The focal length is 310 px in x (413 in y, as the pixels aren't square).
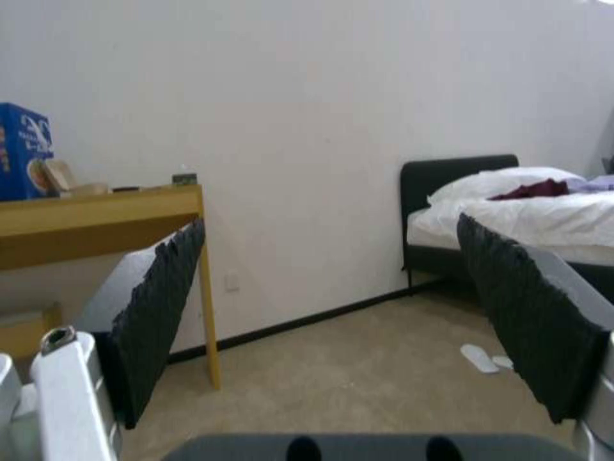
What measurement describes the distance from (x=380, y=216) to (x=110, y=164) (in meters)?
1.803

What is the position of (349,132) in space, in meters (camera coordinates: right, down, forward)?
(0.302, -0.544, 2.283)

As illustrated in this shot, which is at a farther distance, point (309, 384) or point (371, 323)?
point (371, 323)

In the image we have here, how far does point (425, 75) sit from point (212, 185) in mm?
1806

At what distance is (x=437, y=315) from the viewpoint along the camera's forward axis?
2040 millimetres

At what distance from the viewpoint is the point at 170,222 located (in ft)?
5.184

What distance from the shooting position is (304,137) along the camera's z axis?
2.154 metres

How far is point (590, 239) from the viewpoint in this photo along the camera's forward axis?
135.2cm

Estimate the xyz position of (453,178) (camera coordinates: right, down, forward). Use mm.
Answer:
(1205, -331, 2581)

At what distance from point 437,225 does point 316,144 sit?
936 millimetres

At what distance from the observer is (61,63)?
5.359ft

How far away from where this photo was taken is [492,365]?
1.413 meters

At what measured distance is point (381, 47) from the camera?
2369 mm

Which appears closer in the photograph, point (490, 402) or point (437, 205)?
point (490, 402)

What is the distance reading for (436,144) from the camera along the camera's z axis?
258.6 cm

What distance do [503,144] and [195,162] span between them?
269.8 cm

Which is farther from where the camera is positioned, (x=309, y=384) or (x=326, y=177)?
(x=326, y=177)

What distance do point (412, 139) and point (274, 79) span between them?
1.159 metres

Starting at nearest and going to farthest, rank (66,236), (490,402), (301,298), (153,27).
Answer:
(490,402), (66,236), (153,27), (301,298)

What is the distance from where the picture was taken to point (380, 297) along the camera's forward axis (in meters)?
2.417

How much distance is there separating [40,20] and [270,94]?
1217 mm

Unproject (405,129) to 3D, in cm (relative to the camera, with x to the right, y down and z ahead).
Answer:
(76.7, -60.8, 246.8)

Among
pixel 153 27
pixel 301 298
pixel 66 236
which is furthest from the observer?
pixel 301 298
